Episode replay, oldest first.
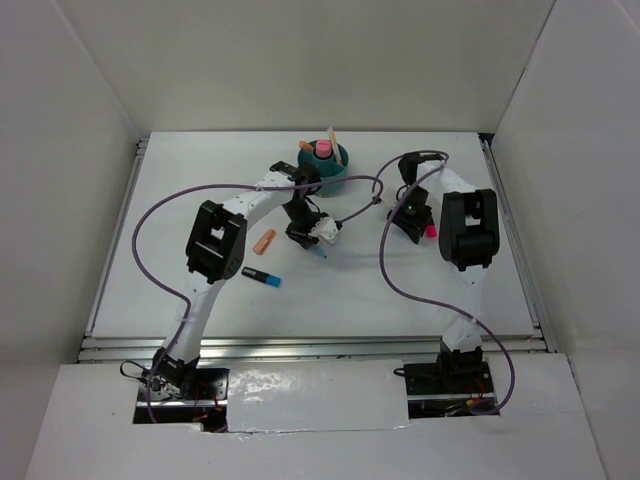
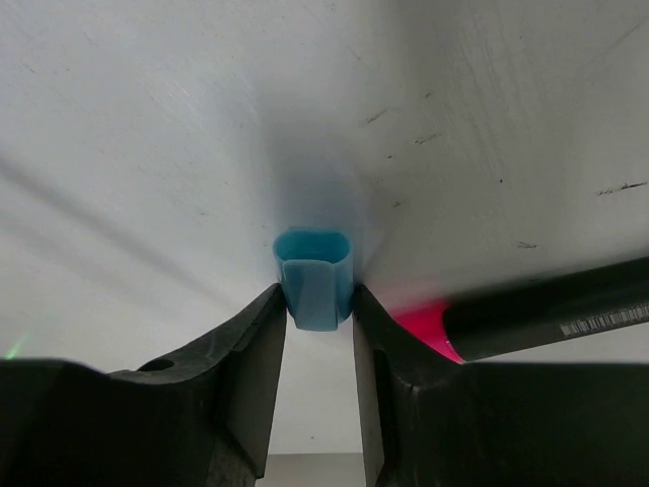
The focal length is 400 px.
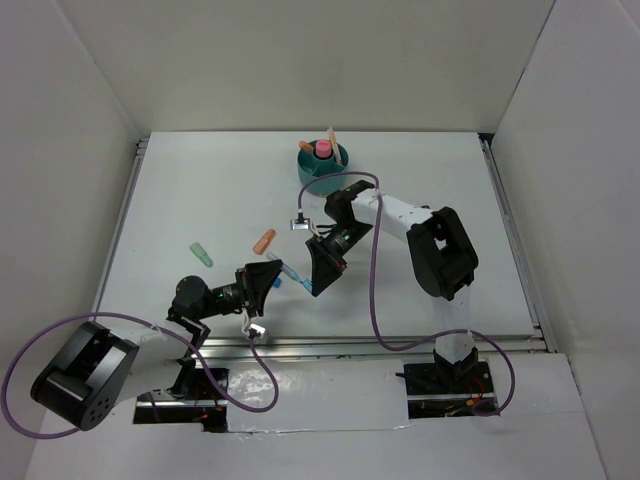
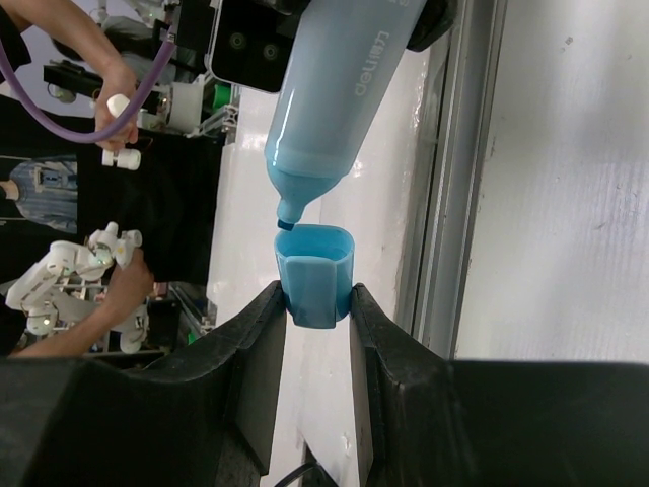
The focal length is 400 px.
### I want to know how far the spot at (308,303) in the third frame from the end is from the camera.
As far as I can tell, the spot at (308,303) in the third frame from the end is 13.1 centimetres from the camera.

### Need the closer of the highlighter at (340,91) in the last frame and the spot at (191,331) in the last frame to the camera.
Of the two, the highlighter at (340,91) in the last frame and the spot at (191,331) in the last frame, the one nearest the camera is the highlighter at (340,91) in the last frame.

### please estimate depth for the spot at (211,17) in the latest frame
The spot at (211,17) in the latest frame sits 19.8 centimetres from the camera.

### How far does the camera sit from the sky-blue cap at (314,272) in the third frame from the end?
The sky-blue cap at (314,272) in the third frame from the end has a depth from the camera of 11.8 centimetres.

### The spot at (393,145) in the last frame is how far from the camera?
The spot at (393,145) in the last frame appears at a camera distance of 33.3 centimetres.

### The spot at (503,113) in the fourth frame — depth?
The camera is separated from the spot at (503,113) in the fourth frame by 24.9 centimetres.

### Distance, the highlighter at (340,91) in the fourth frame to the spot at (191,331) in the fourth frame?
Straight-line distance, the highlighter at (340,91) in the fourth frame to the spot at (191,331) in the fourth frame: 82.4 centimetres.

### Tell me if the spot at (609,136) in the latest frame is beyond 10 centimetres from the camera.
Yes

